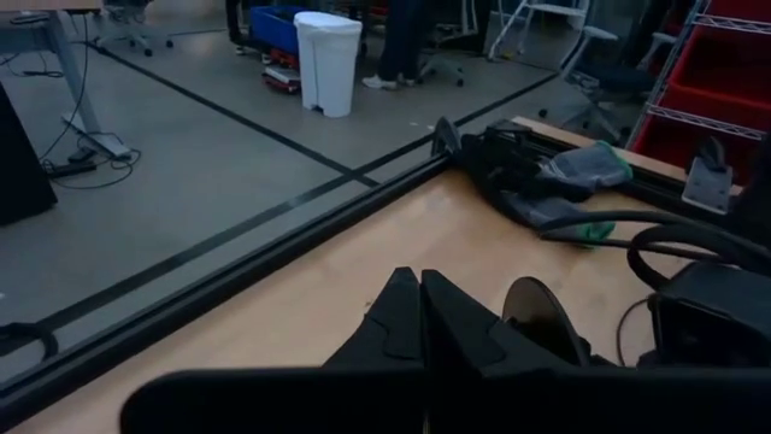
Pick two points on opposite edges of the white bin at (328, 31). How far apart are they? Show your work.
Real size ≈ 36.6 cm
Opposite edges: (301, 61), (354, 68)
Size in the image = √((354 - 301)² + (68 - 61)²) = 53 px
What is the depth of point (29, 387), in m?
0.236
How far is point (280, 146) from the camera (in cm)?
229.6
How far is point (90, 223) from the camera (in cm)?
158.0
